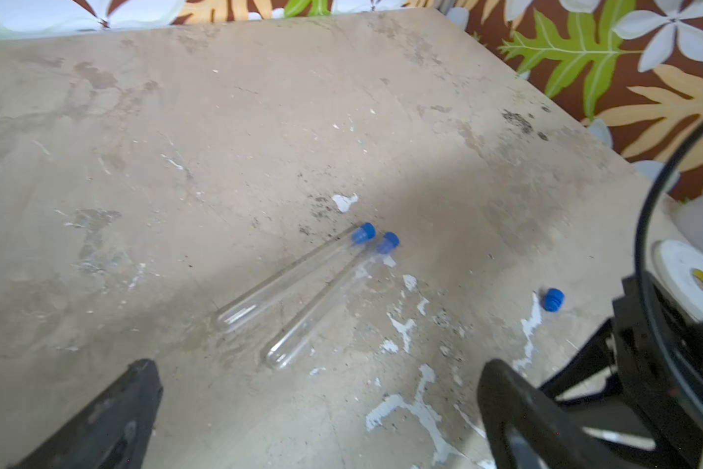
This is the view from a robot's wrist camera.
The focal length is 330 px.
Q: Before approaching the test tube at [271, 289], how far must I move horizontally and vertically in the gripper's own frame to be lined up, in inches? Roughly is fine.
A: You'd move 2 inches to the left and 4 inches down.
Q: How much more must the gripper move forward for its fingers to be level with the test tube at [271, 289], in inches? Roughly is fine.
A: 6 inches along the approach axis.
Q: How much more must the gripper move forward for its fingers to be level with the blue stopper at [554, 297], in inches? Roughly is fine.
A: 8 inches along the approach axis.
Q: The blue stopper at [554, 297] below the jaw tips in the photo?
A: No.
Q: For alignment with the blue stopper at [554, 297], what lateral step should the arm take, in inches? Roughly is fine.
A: Roughly 9 inches to the right.
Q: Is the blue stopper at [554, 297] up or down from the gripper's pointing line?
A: It's down.
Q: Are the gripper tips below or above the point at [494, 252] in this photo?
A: In the photo, the gripper tips are below the point at [494, 252].
